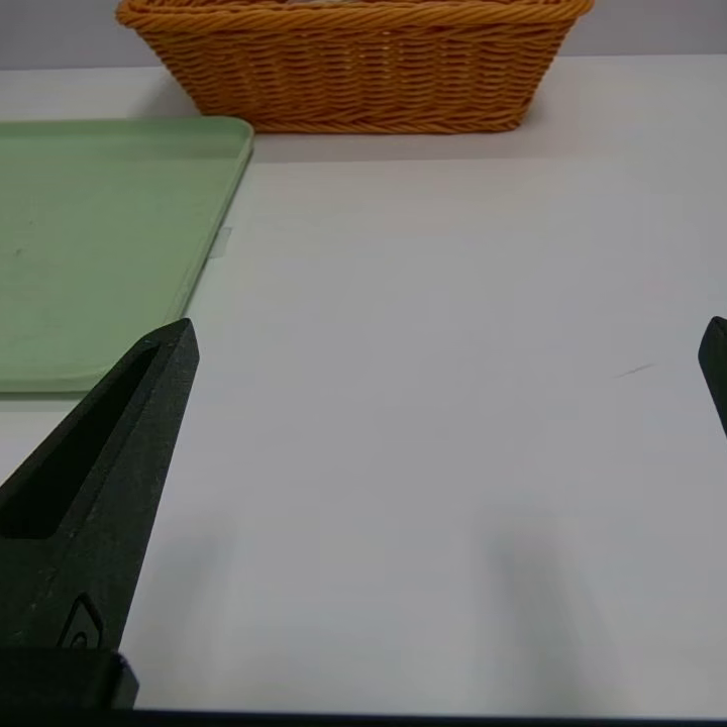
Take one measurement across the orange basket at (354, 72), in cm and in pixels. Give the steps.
Actual size ≈ 24.5 cm
Edges: (166, 67), (548, 67)
Apparent size = 548 - 166 = 382 px
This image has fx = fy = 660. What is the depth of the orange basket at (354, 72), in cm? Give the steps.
Distance from the camera = focal length * actual size / apparent size = 660 * 24.5 / 382 = 42.3 cm
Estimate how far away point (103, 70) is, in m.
0.59
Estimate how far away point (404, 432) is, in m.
0.25
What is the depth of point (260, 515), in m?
0.23
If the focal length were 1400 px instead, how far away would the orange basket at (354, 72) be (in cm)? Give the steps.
Distance from the camera = focal length * actual size / apparent size = 1400 * 24.5 / 382 = 89.8 cm
